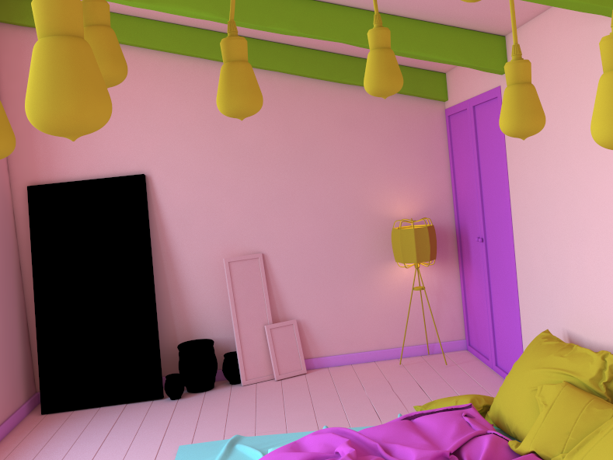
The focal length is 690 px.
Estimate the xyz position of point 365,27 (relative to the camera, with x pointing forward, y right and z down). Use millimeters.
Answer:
(5241, 452, -1549)

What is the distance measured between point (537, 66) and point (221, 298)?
3.92 metres

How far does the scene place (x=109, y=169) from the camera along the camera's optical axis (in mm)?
7015

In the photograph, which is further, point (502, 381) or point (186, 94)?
point (186, 94)

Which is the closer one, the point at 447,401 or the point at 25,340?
the point at 447,401

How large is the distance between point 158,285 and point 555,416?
176 inches

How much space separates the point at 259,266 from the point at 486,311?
231 centimetres

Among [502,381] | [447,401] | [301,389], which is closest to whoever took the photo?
[447,401]

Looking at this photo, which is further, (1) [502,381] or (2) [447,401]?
(1) [502,381]

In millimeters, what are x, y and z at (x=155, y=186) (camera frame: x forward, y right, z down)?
(7056, -1533, -448)

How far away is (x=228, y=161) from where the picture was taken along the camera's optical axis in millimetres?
7089

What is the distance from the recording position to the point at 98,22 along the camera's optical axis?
136 centimetres

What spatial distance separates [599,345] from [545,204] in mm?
1091

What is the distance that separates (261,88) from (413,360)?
322 centimetres

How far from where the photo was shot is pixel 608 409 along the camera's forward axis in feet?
11.8

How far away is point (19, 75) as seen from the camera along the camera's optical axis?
6.90m

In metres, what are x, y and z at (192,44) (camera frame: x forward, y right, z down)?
(6.86, -1.13, -1.84)

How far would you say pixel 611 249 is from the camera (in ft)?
13.2

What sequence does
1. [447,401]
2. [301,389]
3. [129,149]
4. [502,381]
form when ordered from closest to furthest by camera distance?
[447,401] → [502,381] → [301,389] → [129,149]

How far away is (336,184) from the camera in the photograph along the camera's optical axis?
7176 mm

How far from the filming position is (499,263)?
20.0 ft

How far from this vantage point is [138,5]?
17.0 ft

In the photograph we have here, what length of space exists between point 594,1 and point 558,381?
2122mm
